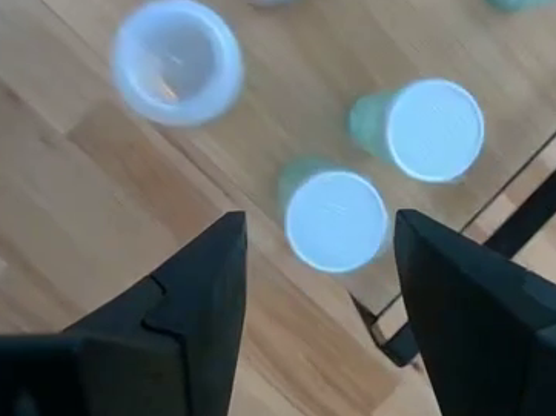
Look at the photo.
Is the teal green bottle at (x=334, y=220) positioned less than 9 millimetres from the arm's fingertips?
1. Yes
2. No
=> 2
